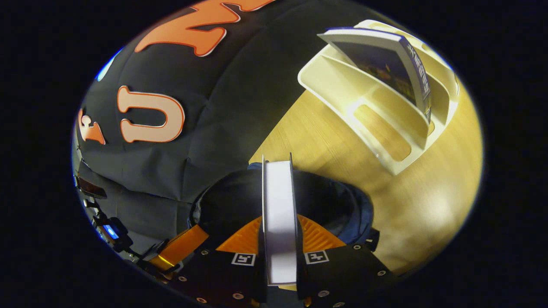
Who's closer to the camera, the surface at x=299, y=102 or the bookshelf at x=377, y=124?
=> the bookshelf at x=377, y=124
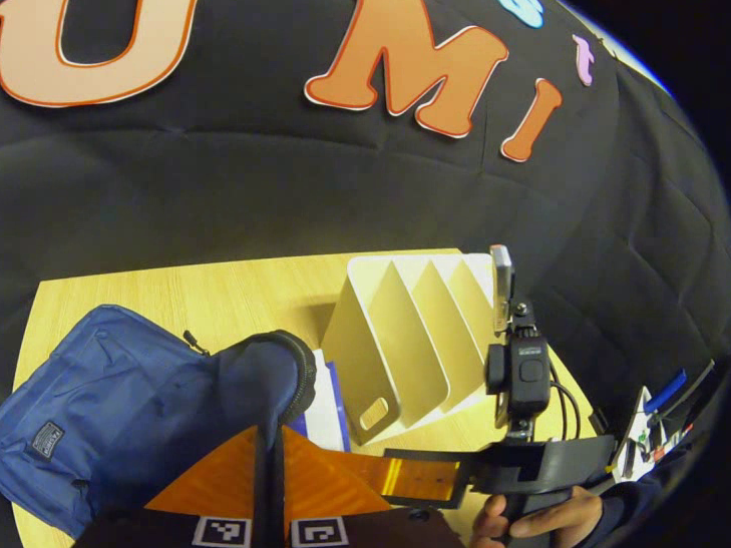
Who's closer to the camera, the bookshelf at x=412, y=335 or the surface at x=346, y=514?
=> the surface at x=346, y=514
